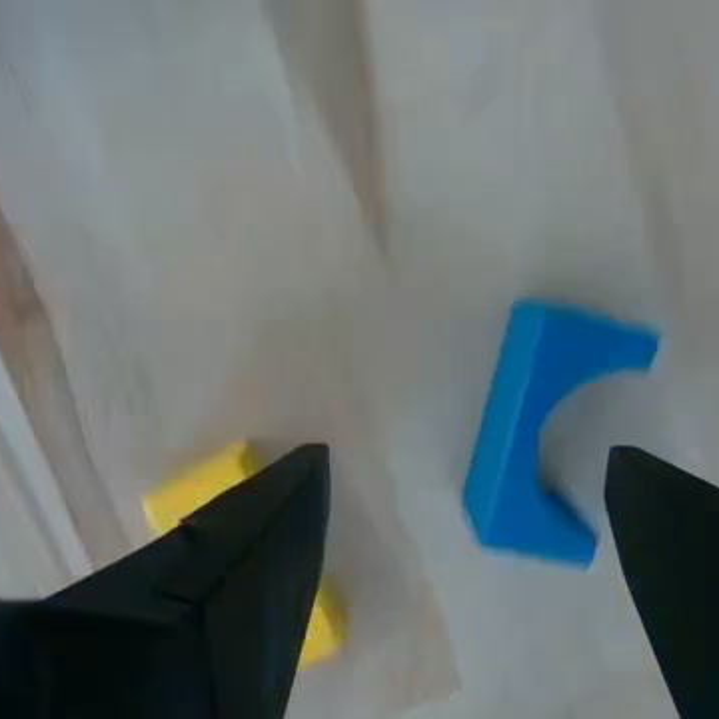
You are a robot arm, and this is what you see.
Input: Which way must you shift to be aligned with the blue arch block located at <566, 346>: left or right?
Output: Right.
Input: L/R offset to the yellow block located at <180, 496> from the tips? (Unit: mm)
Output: Left: 73 mm.
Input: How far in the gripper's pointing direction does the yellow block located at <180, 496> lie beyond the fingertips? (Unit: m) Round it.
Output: About 0.05 m.
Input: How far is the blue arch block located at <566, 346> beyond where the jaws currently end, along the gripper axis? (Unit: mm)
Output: About 52 mm.
